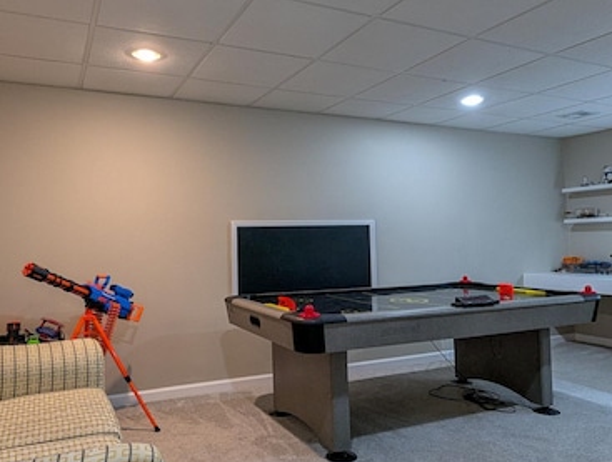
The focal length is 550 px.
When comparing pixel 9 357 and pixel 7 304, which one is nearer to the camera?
pixel 9 357

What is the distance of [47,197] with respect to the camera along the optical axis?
4152 millimetres

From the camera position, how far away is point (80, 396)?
8.53ft

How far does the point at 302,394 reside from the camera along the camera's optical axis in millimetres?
3333

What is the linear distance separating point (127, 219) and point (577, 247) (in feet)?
15.3

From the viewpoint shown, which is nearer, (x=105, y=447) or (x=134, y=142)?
(x=105, y=447)

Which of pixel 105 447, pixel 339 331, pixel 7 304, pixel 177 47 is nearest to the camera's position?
pixel 105 447

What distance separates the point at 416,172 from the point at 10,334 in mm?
3490

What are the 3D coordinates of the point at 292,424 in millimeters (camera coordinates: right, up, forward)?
(-81, -1250, 3491)

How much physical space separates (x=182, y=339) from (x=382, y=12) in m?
2.78

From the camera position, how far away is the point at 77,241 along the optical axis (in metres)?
4.20

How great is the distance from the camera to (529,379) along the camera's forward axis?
3.50 m

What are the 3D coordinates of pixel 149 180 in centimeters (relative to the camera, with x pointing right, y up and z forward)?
(-113, 35, 439)

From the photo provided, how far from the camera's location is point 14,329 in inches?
148

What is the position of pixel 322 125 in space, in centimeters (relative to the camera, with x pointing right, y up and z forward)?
(17, 88, 493)

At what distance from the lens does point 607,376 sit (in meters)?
4.20

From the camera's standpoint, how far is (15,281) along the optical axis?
13.3ft

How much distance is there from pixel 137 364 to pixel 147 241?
92cm

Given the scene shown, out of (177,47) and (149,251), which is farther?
(149,251)

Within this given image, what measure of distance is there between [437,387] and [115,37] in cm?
312

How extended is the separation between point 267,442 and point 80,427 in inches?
50.6

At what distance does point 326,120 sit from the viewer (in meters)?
4.95

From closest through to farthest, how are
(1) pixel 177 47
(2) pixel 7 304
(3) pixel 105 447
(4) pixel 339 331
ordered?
(3) pixel 105 447
(4) pixel 339 331
(1) pixel 177 47
(2) pixel 7 304
